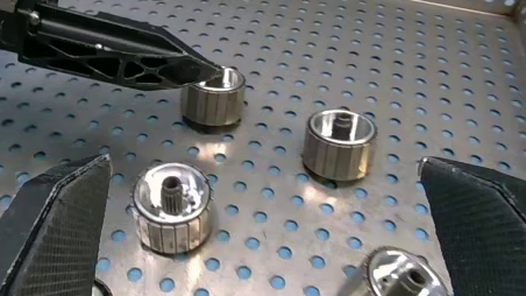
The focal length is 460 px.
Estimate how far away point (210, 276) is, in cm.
20.0
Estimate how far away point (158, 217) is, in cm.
19.0
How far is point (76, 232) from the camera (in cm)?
8.0
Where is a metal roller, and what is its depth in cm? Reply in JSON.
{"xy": [340, 135], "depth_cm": 23.2}
